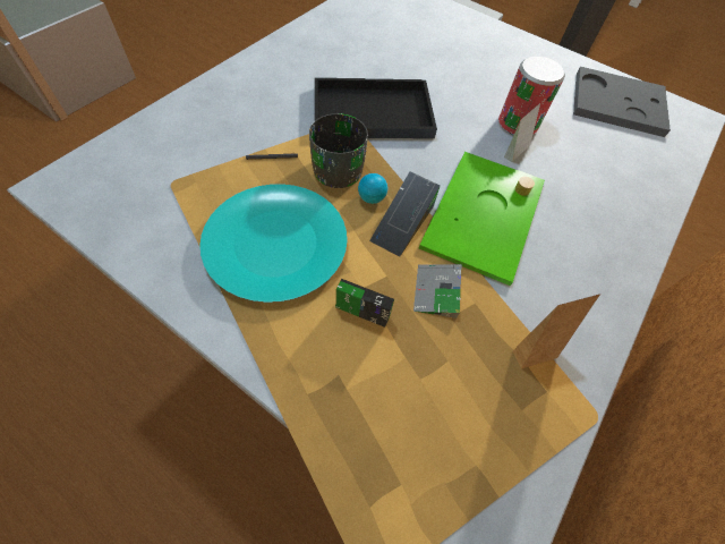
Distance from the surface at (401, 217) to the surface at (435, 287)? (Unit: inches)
4.6

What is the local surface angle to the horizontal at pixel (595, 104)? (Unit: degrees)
0

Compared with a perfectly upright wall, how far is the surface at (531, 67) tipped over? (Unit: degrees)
89

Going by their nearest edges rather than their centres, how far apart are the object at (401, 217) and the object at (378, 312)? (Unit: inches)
3.7

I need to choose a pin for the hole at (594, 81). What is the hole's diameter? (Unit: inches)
1.9

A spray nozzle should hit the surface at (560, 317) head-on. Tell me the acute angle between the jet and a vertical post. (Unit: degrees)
79

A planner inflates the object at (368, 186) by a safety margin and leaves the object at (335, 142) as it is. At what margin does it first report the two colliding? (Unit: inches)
0.6

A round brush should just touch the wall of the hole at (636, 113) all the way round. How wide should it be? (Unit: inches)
1.5

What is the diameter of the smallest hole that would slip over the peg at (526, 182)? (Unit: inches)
1.0

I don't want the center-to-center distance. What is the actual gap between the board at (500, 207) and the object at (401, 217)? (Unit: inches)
0.3

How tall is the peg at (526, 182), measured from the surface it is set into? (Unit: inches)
0.7

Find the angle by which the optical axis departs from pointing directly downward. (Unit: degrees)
32

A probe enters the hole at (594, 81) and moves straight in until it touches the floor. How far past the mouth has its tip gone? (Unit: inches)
0.3

